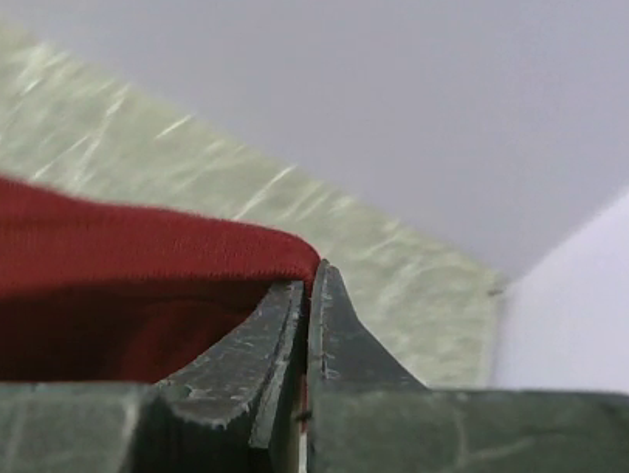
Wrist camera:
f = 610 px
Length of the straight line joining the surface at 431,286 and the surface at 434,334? 2.7 in.
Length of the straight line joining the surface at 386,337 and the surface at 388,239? 5.7 in.
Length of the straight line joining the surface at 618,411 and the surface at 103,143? 30.4 in.
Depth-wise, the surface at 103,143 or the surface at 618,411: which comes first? The surface at 618,411.
